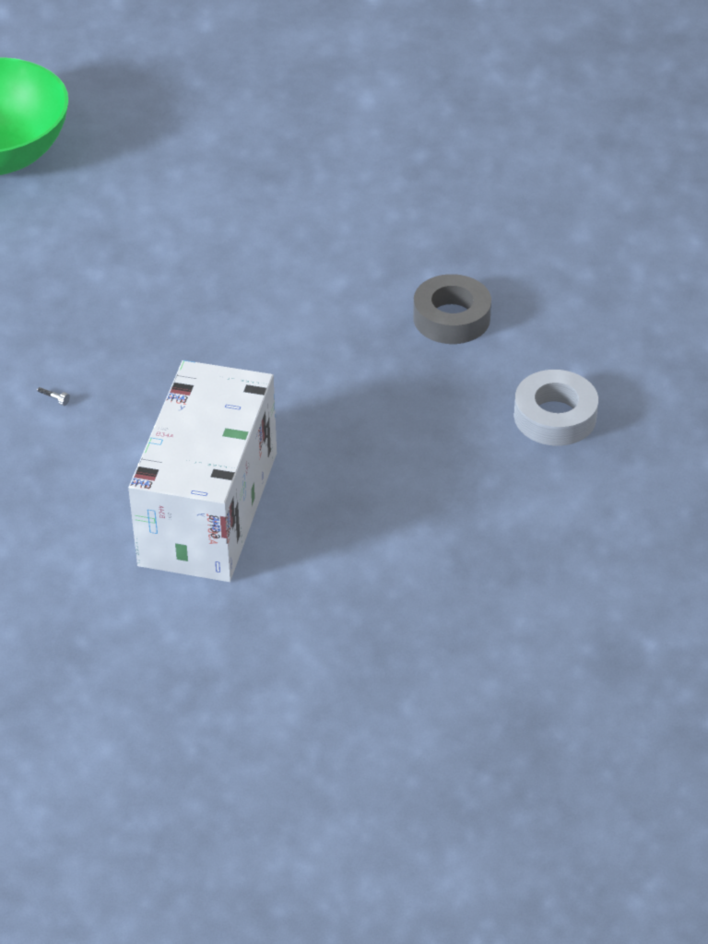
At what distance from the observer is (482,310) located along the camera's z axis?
158.1cm

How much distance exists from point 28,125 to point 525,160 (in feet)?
1.372

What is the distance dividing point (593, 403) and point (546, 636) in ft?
0.681

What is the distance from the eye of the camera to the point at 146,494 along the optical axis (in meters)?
1.373

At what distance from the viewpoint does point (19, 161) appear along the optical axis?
1.692 meters

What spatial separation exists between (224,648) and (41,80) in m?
0.608

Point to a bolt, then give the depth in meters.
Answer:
[60,397], 1.532 meters

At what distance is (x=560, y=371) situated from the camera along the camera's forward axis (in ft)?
5.032

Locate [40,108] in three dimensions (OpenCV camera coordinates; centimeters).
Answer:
(-26.3, -30.5, 176.1)

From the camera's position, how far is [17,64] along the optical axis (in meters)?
1.759

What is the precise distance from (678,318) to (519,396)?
0.167 metres

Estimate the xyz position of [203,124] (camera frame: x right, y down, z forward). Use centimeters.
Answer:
(-12.7, -29.4, 177.6)

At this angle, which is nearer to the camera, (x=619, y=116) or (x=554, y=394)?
(x=554, y=394)

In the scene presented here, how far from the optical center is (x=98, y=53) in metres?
1.849

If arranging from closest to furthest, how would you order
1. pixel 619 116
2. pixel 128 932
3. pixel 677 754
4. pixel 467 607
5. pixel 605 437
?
pixel 128 932 < pixel 677 754 < pixel 467 607 < pixel 605 437 < pixel 619 116

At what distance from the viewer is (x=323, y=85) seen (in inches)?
71.48

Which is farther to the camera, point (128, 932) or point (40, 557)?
point (40, 557)

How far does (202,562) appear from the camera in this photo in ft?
4.623
